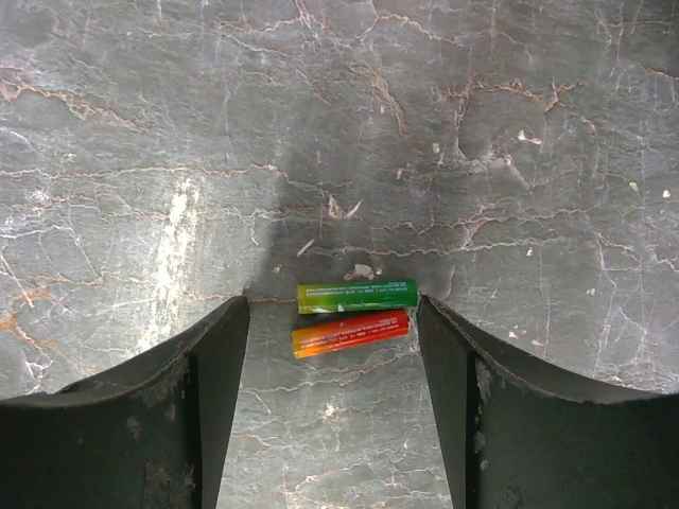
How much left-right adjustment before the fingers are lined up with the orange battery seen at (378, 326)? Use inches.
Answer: I need to move sideways to line up with the orange battery seen at (378, 326), and the move is 0.7 in right.
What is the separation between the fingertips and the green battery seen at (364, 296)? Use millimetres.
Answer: Straight-line range from the fingertips to the green battery seen at (364, 296): 12 mm.
